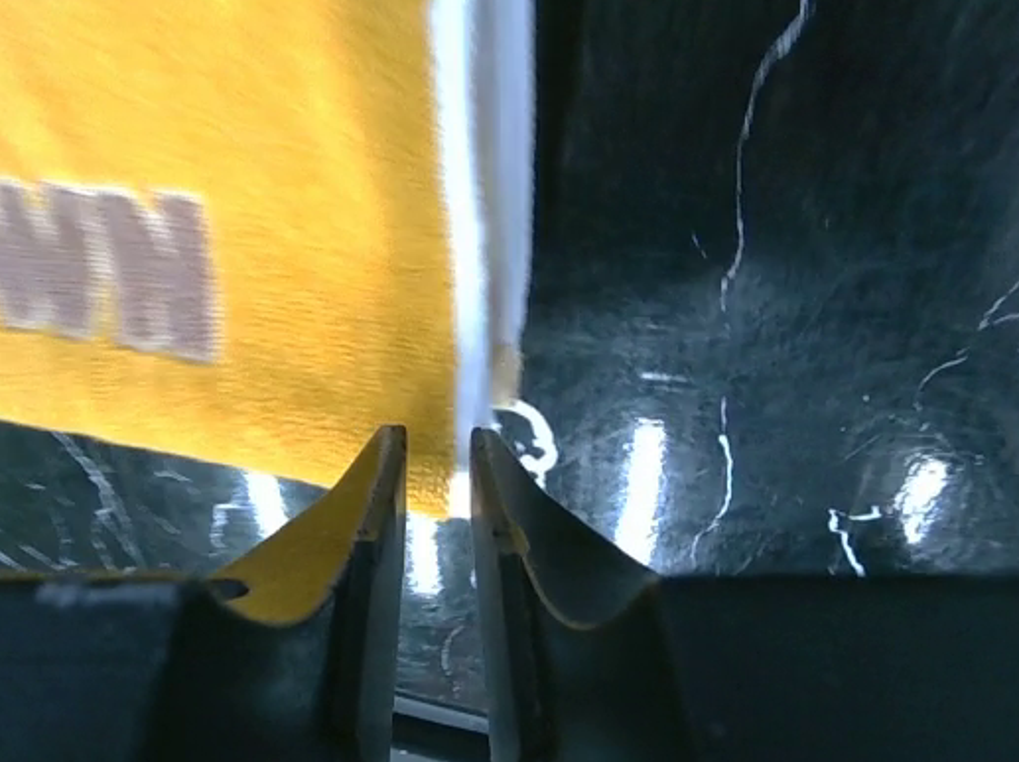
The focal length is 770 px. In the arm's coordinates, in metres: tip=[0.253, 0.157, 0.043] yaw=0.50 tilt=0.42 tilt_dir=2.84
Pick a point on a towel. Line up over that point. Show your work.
Towel: pixel (172, 134)
Where the gripper would land: (451, 415)
Gap right in the picture ≈ -0.056 m
Gap up in the picture ≈ 0.051 m
Picture right, in the arm's axes = (cos(yaw), sin(yaw)) = (cos(0.50), sin(0.50)) = (0.878, 0.479)
Picture up, in the arm's axes = (-sin(yaw), cos(yaw)) = (-0.479, 0.878)
Move = gap right × picture right + gap up × picture up = -0.056 × (0.878, 0.479) + 0.051 × (-0.479, 0.878) = (-0.074, 0.018) m
New position = tip + move = (0.253, 0.157) + (-0.074, 0.018) = (0.179, 0.175) m
Distance to move = √((-0.074)² + 0.018²) = 0.076 m
Lined up before the move (within 0.02 m)? 0.076 ≥ 0.02, so no
